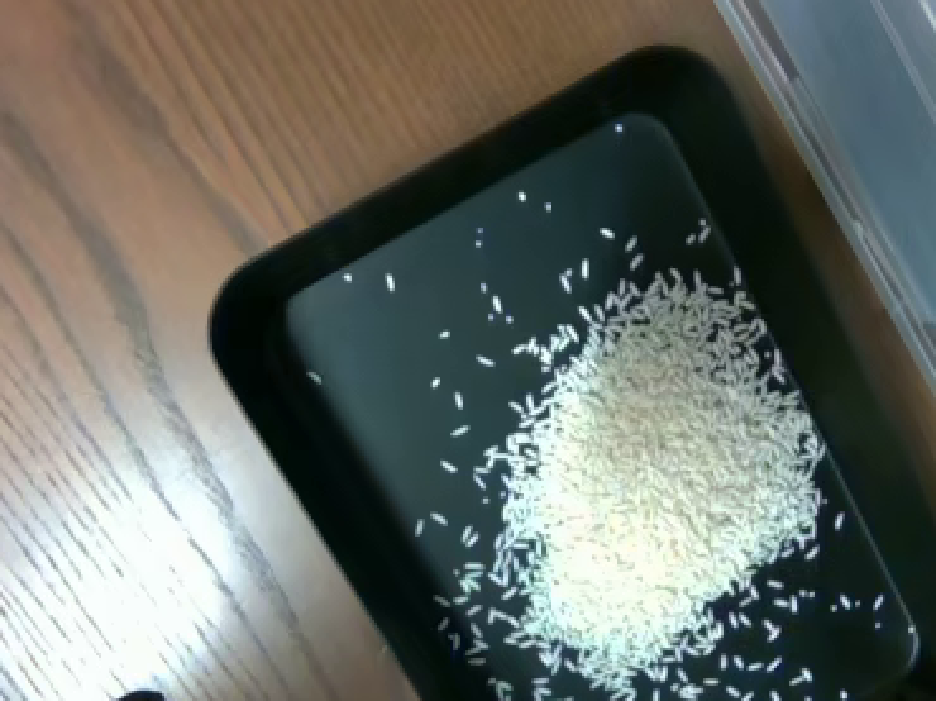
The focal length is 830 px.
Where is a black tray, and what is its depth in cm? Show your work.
Pixel: (631, 153)
Opposite edges: (382, 630), (859, 368)
Apparent size = √((859 − 382)² + (630 − 368)²) = 544 px
Real size ≈ 19.7 cm
Distance = focal length × real size ÷ apparent size = 830 × 19.7 ÷ 544 = 30.1 cm
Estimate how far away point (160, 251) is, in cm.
29.1
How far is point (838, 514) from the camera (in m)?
0.323
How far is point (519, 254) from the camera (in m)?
0.300
